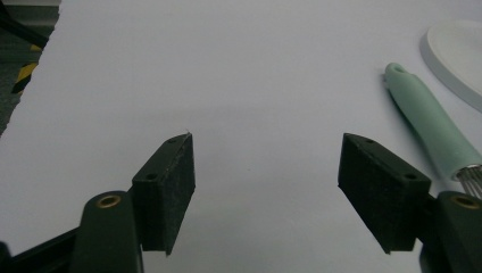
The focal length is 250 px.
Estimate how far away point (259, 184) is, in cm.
15.2
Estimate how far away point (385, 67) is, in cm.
22.7
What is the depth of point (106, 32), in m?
0.226
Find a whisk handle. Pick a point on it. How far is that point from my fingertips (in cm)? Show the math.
Where the fingertips would meet: pixel (262, 153), depth: about 11.4 cm
Whisk handle: pixel (432, 122), depth: about 17.5 cm
Ahead = object depth - fingertip depth = 17.5 - 11.4 = 6.1 cm
Right of the fingertips: about 12.7 cm
Down from the fingertips: about -1.8 cm
Distance = sqrt(ahead^2 + right^2 + down^2) = sqrt(6.1^2 + 12.7^2 + (-1.8)^2) = 14.2 cm
